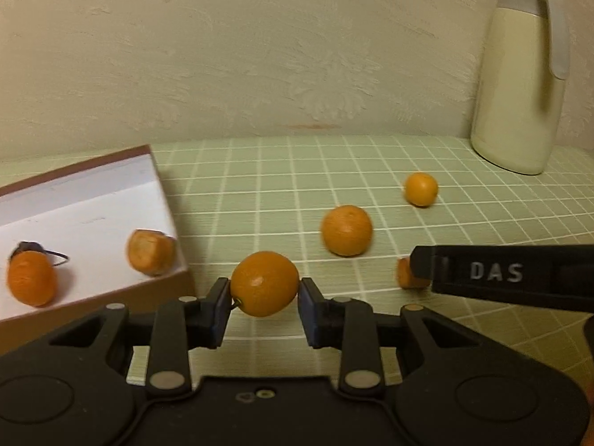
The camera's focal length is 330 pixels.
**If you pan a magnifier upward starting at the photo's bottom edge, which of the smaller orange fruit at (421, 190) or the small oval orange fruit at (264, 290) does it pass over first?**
the small oval orange fruit

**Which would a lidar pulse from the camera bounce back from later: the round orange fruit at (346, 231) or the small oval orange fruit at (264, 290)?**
the round orange fruit

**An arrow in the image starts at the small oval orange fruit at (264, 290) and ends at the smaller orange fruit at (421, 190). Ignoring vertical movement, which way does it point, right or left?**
right

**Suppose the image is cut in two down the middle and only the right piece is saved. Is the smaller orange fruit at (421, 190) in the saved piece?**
yes

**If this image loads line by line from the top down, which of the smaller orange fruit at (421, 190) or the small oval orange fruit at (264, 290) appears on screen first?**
the smaller orange fruit

